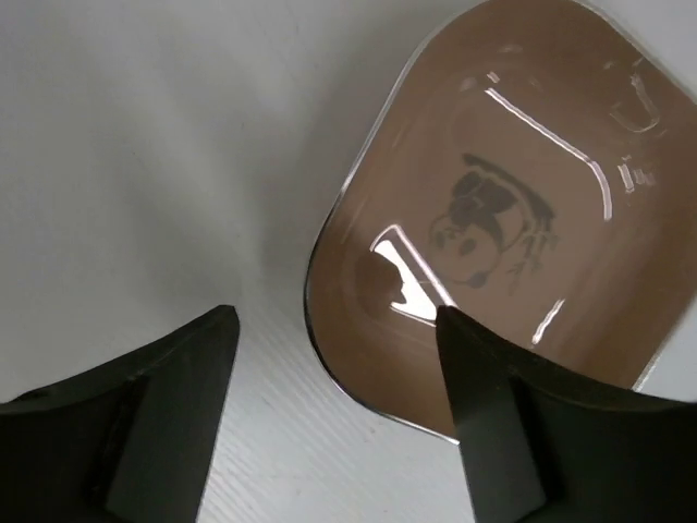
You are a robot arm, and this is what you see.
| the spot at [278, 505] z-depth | 18.1 cm. |
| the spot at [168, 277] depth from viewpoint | 14.9 cm. |
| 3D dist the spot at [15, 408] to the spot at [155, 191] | 9.2 cm. |
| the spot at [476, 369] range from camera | 10.5 cm. |
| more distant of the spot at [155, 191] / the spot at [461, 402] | The spot at [155, 191]. |
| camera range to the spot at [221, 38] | 13.6 cm. |
